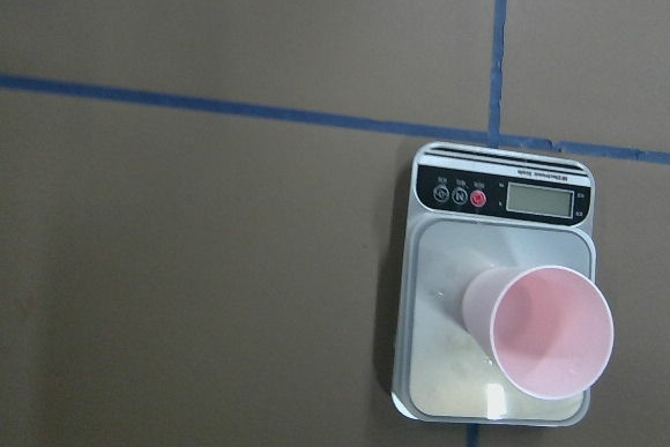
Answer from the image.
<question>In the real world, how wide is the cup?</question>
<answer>0.086 meters</answer>
